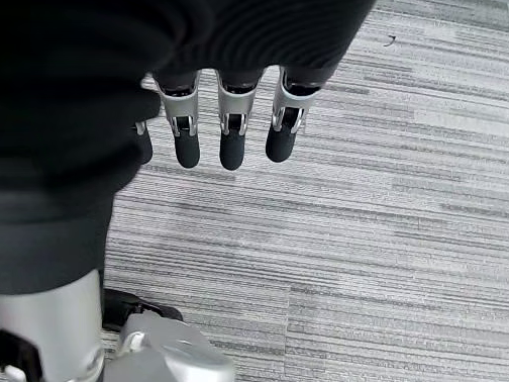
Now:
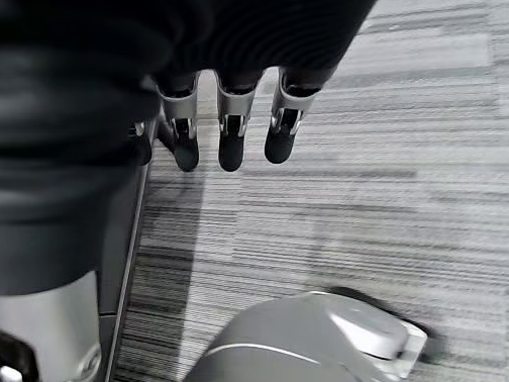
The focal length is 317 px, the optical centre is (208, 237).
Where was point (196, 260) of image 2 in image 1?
hidden
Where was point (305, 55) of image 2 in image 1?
on the gripper
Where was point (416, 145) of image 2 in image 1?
hidden
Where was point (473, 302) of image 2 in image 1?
[266, 297]
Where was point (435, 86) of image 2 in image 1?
[259, 98]
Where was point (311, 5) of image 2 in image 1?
on the gripper
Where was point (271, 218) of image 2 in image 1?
hidden
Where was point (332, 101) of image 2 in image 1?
hidden
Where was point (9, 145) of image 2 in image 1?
on the gripper
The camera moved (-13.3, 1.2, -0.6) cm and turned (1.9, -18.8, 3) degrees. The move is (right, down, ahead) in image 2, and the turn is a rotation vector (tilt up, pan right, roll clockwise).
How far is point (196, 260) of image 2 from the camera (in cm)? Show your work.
Same point in image 1: hidden, so can't triangulate
Depth ≈ 68.9 cm
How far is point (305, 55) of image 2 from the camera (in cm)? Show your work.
Same point in image 1: it moves with the camera, so can't triangulate
Depth ≈ 8.6 cm
